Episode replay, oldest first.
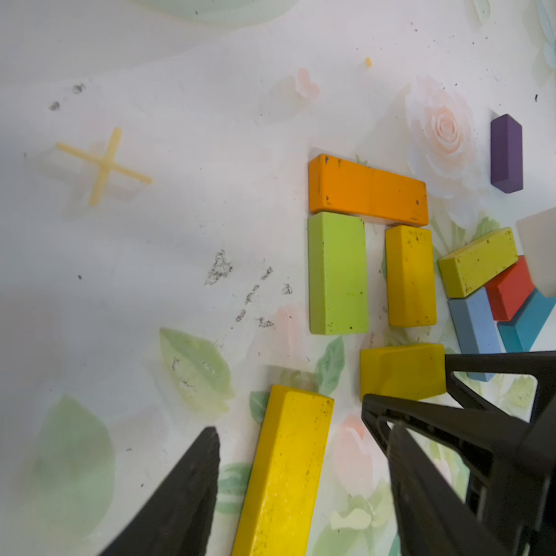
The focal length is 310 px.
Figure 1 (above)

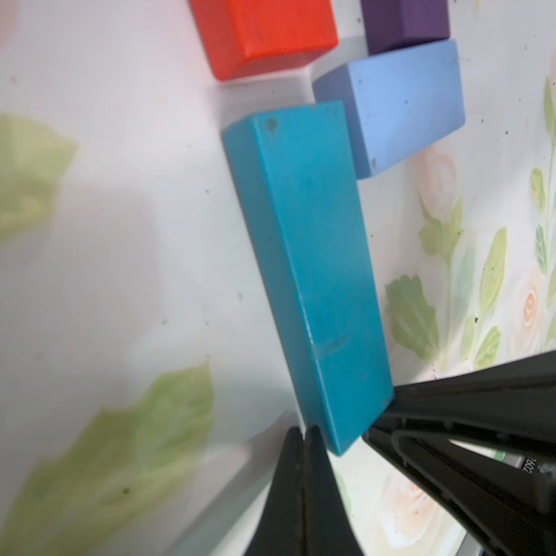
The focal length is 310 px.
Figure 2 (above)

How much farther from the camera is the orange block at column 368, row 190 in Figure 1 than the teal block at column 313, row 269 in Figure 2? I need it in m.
0.102 m.
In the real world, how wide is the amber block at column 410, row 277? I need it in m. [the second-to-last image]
0.033 m.
